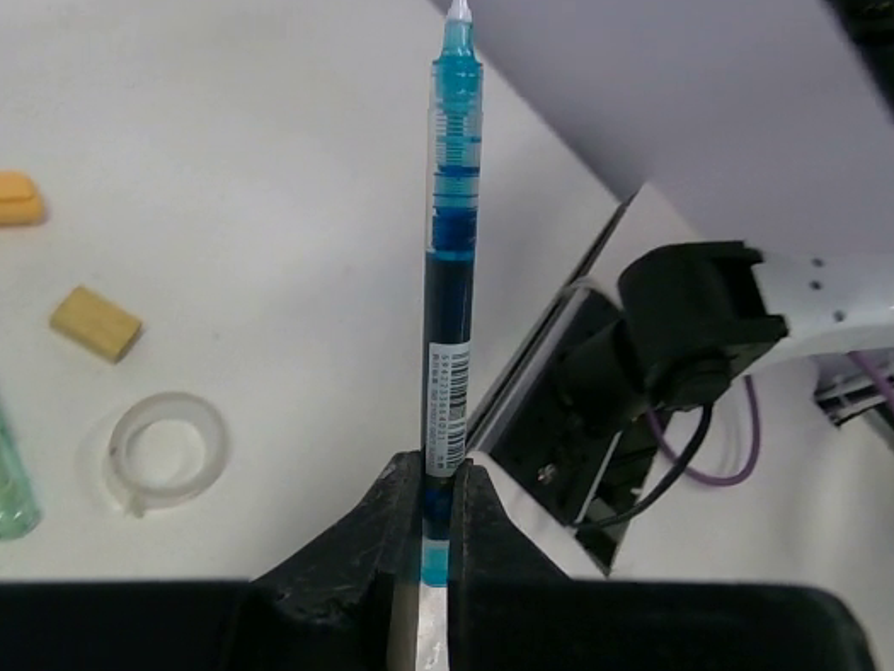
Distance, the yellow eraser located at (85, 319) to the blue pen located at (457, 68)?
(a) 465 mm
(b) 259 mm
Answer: b
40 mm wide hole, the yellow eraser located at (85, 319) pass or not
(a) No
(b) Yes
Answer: b
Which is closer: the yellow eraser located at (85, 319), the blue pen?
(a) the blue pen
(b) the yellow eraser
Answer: a
